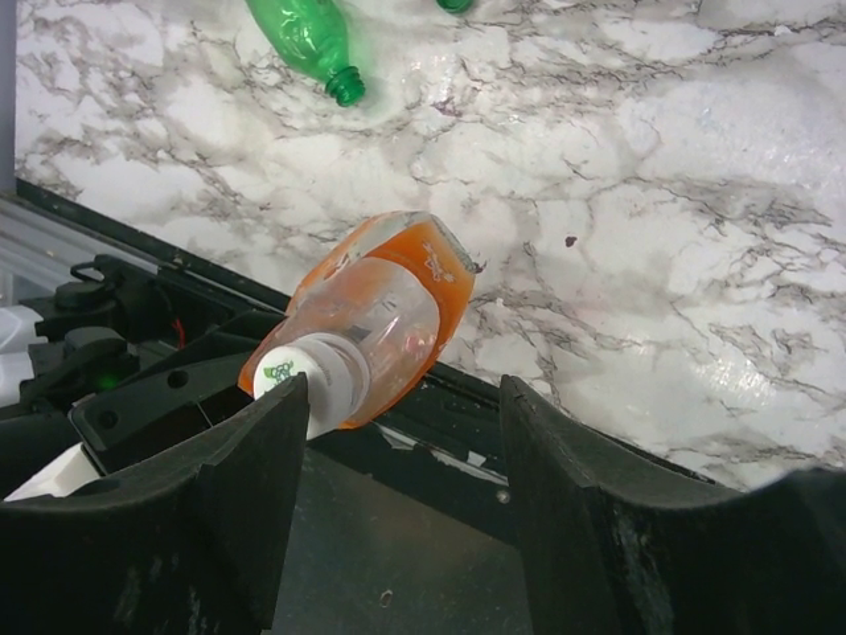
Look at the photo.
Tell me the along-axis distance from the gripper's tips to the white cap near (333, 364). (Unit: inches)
0.4 in
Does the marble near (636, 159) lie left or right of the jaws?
Right
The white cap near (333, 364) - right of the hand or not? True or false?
False
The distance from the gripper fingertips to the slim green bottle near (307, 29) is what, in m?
0.358 m
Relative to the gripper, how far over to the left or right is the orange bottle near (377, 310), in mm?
Left by 12 mm
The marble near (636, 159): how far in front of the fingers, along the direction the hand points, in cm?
25.4 cm
